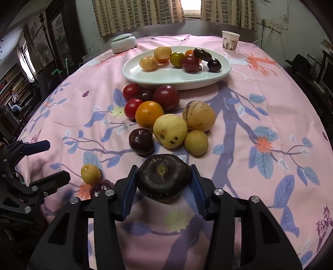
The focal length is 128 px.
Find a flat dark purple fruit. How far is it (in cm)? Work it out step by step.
Position in the image: (164, 179)
Opposite edges: (145, 195), (180, 158)
Size in the image = √((180 − 145)² + (195 − 158)²) = 51 px
Physical size ≈ 4.4 cm
Depth = focal length × physical size / size in the image = 128 × 4.4 / 51 = 11.0 cm
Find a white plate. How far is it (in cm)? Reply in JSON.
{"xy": [170, 77], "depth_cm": 25.4}
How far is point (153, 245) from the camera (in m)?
0.077
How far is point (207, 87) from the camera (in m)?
0.223
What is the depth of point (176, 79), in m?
0.245
